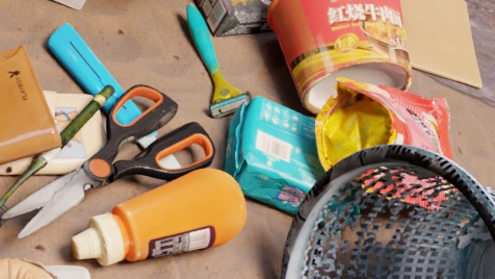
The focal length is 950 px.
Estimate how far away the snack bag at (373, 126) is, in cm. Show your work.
Edges: (315, 123), (449, 123)
True span across the line of sight ≈ 12.4 cm
Span in the image = 449 − 315 = 134 px
Depth = focal length × true span ÷ span in the image = 950 × 12.4 ÷ 134 = 87.9 cm
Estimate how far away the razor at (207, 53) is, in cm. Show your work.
Edges: (193, 4), (222, 117)
True span across the line of sight ≈ 11.7 cm
Span in the image = √((222 − 193)² + (117 − 4)²) = 117 px
Depth = focal length × true span ÷ span in the image = 950 × 11.7 ÷ 117 = 95.0 cm
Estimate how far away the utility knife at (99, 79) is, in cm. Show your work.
Edges: (54, 30), (173, 168)
True span across the line of sight ≈ 16.9 cm
Span in the image = √((173 − 54)² + (168 − 30)²) = 182 px
Depth = focal length × true span ÷ span in the image = 950 × 16.9 ÷ 182 = 88.2 cm
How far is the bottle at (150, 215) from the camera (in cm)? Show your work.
Edges: (71, 252), (244, 196)
True span across the line of sight ≈ 14.9 cm
Span in the image = √((244 − 71)² + (252 − 196)²) = 182 px
Depth = focal length × true span ÷ span in the image = 950 × 14.9 ÷ 182 = 77.8 cm
